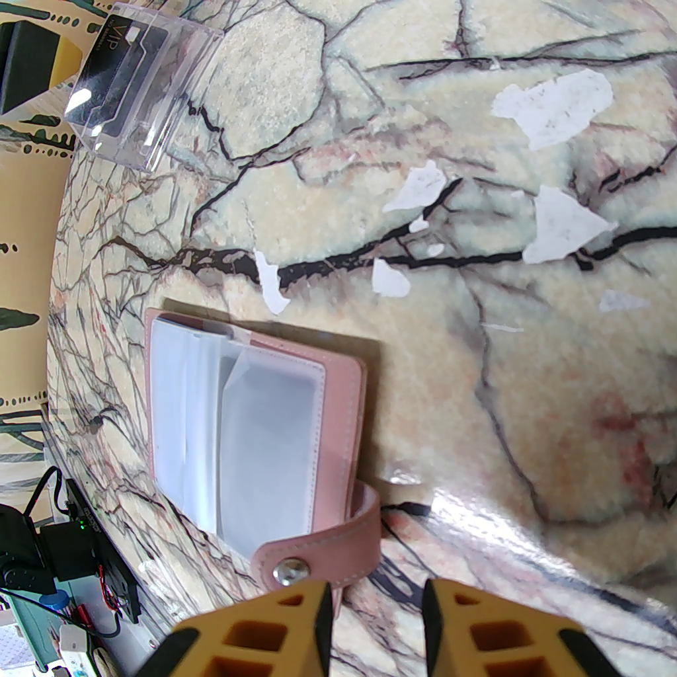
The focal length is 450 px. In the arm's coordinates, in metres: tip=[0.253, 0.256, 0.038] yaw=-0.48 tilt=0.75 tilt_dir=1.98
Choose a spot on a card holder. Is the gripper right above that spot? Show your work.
Card holder: at (256, 417)
Going straight down, the gripper lands at: (468, 505)
Gap right in the picture ~ -0.080 m
Gap up in the picture ~ 0.019 m
Picture right, in the arm's axes = (cos(yaw), sin(yaw)) = (cos(-0.48), sin(-0.48)) = (0.887, -0.462)
Picture up, in the arm's axes = (-sin(yaw), cos(yaw)) = (0.462, 0.887)
Move = gap right * picture right + gap up * picture up = -0.080 * (0.887, -0.462) + 0.019 * (0.462, 0.887) = (-0.062, 0.054) m
New position = tip + move = (0.253, 0.256) + (-0.062, 0.054) = (0.191, 0.310) m
Length of the move = sqrt((-0.062)**2 + 0.054**2) = 0.082 m
Lined up (within 0.02 m)? 0.082 >= 0.02, so no
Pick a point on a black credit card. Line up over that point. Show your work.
Black credit card: at (127, 45)
Going straight down, the gripper lands at: (468, 505)
Gap right in the picture ~ -0.196 m
Gap up in the picture ~ 0.235 m
Picture right, in the arm's axes = (cos(yaw), sin(yaw)) = (cos(-0.48), sin(-0.48)) = (0.887, -0.462)
Picture up, in the arm's axes = (-sin(yaw), cos(yaw)) = (0.462, 0.887)
Move = gap right * picture right + gap up * picture up = -0.196 * (0.887, -0.462) + 0.235 * (0.462, 0.887) = (-0.065, 0.299) m
New position = tip + move = (0.253, 0.256) + (-0.065, 0.299) = (0.188, 0.555) m
Length of the move = sqrt((-0.065)**2 + 0.299**2) = 0.306 m
Lined up before the move (within 0.02 m)? 0.306 >= 0.02, so no
